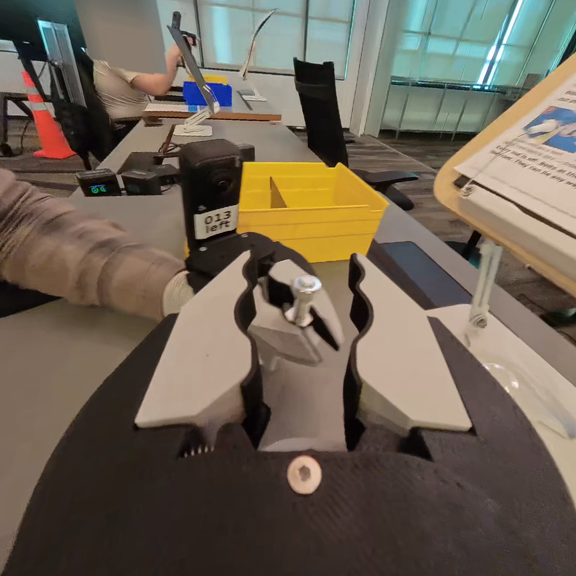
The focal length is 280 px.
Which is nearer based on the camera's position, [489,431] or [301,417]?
[489,431]

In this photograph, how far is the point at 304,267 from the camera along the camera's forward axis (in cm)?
22.8

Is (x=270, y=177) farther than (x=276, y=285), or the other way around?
(x=270, y=177)

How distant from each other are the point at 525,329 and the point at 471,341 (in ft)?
0.326

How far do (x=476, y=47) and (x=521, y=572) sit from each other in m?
6.801

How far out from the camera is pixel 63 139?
2.974m

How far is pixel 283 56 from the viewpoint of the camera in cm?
425.5

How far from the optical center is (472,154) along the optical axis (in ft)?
0.917

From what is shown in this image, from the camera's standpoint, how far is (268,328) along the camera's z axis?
0.579ft

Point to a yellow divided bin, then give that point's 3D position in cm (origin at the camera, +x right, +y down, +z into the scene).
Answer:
(312, 223), at (3.7, -9.4, 40.2)

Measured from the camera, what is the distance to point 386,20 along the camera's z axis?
3911mm

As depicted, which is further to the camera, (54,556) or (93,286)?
(93,286)

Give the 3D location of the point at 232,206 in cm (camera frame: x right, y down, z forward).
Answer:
(-4.6, -6.9, 23.8)

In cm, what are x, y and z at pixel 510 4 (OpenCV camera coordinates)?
(355.6, -453.1, 416.4)

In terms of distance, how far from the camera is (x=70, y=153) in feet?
10.034

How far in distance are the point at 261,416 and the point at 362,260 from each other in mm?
196

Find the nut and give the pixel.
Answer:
(307, 283)

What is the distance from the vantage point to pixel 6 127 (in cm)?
293.3

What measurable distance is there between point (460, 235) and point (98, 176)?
7.572ft
